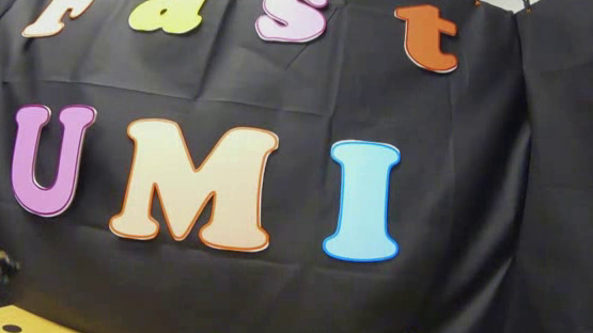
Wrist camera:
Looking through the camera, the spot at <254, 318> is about 679 mm away.
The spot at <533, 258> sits 709 mm from the camera.
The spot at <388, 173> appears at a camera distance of 782 mm.
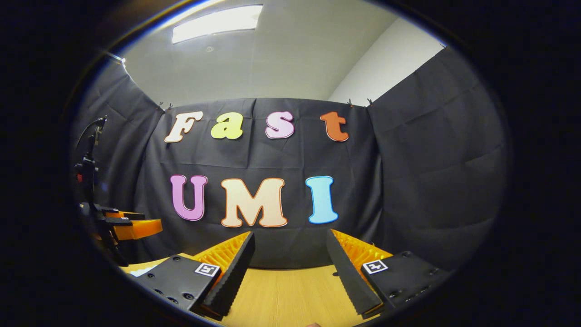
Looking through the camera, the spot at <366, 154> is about 926 mm away.
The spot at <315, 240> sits 709 mm from the camera.
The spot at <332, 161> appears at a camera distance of 888 mm.
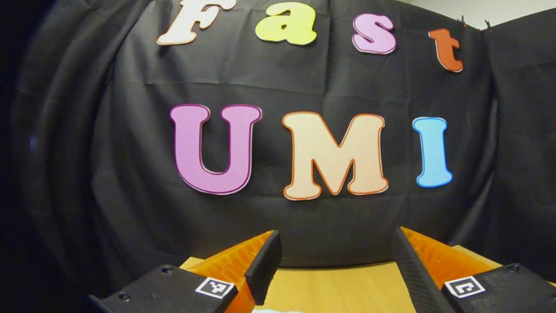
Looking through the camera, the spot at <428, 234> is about 642 mm away.
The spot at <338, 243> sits 654 mm from the camera.
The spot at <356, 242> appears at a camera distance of 653 mm.
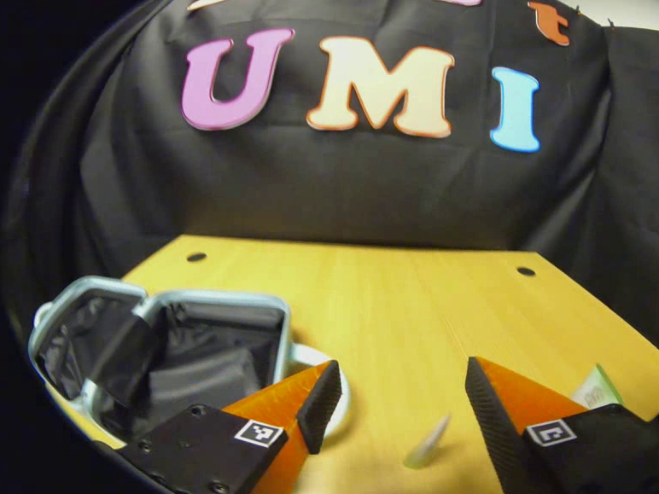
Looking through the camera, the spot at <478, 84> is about 483 mm away.
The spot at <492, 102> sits 498 mm from the camera.
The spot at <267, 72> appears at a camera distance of 504 mm.
